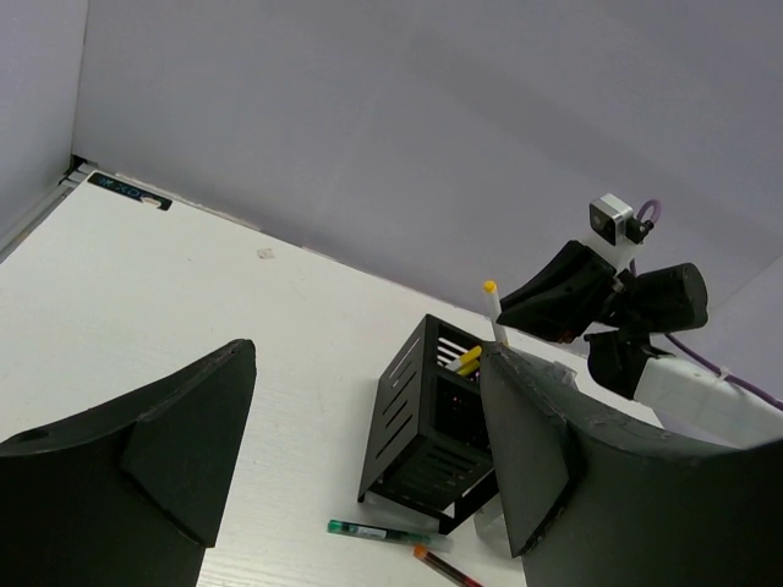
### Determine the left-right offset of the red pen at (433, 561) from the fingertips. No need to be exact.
Around 2 in to the right.

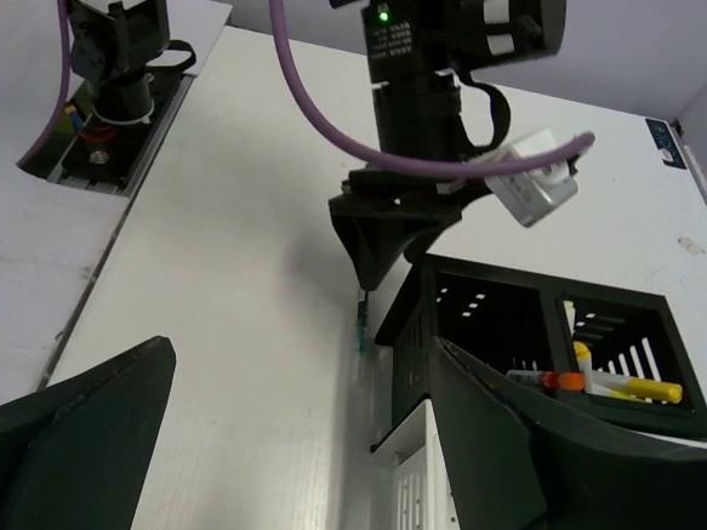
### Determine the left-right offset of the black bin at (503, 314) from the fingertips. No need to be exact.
Around 6 in to the right.

